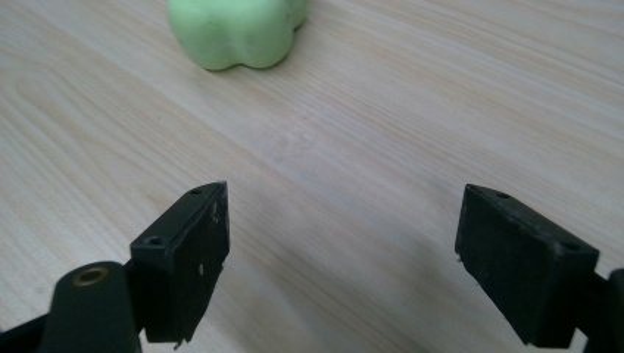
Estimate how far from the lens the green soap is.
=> The range from the camera to the green soap is 12.6 centimetres.
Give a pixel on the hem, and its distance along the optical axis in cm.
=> I can't find the hem in this picture.
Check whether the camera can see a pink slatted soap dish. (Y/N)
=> N
